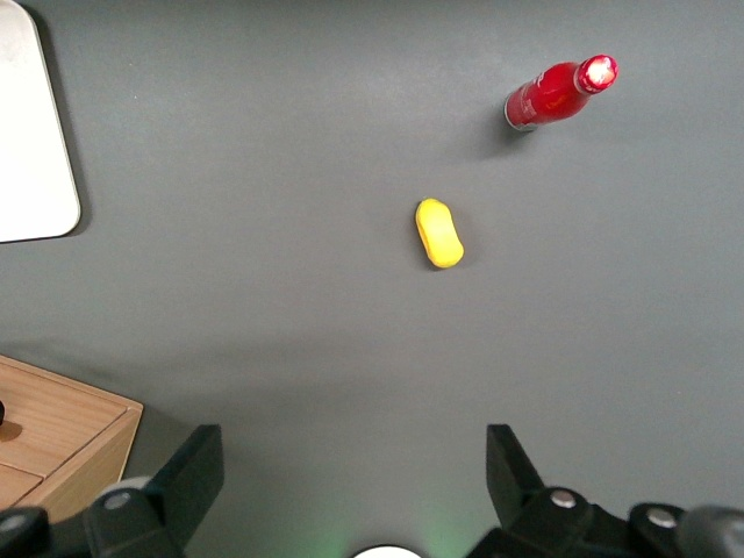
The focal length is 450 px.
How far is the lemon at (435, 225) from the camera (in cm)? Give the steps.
True span ~ 8.8 cm
Opposite edges: (425, 198), (450, 267)
Apparent span = sqrt((450 - 425)**2 + (267 - 198)**2) = 73 px
Depth = focal length * true span / apparent span = 450 * 8.8 / 73 = 54.2 cm
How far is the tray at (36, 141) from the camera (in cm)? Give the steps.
True span ~ 22.7 cm
Opposite edges: (40, 41), (40, 238)
Apparent span = 238 - 41 = 197 px
Depth = focal length * true span / apparent span = 450 * 22.7 / 197 = 51.9 cm
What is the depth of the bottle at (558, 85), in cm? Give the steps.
True span ~ 5.1 cm
Opposite edges: (548, 68), (575, 114)
Apparent span = sqrt((575 - 548)**2 + (114 - 68)**2) = 53 px
Depth = focal length * true span / apparent span = 450 * 5.1 / 53 = 43.3 cm
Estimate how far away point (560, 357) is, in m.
0.603
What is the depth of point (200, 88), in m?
0.521
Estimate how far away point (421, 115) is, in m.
0.534
